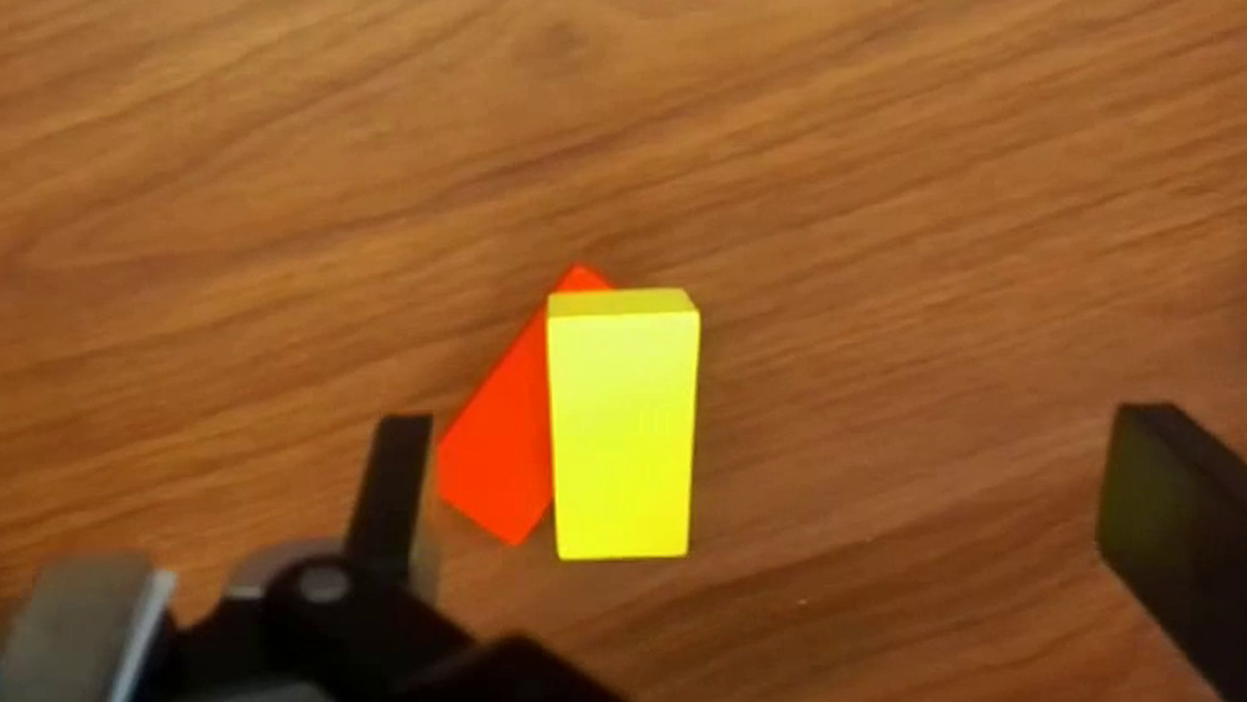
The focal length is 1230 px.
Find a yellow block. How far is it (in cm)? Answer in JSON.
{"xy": [623, 435], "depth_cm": 25.2}
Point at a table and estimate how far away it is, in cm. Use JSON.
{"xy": [950, 160], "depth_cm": 28.1}
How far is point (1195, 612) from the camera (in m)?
0.139
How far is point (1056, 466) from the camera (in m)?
0.294
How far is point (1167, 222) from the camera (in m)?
0.282
